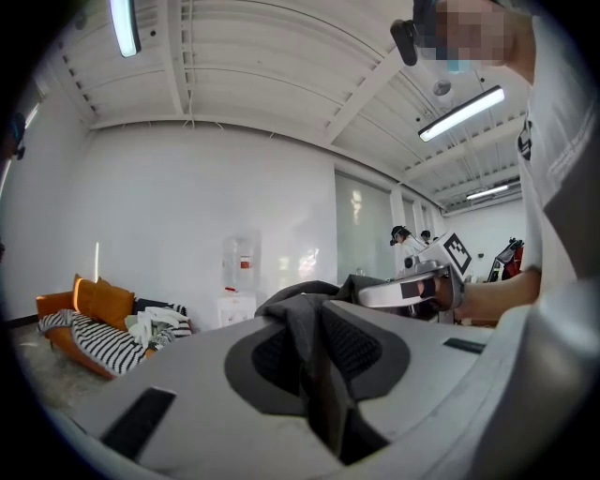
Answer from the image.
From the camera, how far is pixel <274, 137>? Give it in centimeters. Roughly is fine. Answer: 165
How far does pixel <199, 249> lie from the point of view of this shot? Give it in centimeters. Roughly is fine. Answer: 113
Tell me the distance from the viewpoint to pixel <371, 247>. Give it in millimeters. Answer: 2137
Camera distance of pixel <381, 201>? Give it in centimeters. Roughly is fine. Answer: 247
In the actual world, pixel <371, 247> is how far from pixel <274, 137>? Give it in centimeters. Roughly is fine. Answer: 216
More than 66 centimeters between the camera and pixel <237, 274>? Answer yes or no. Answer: Yes
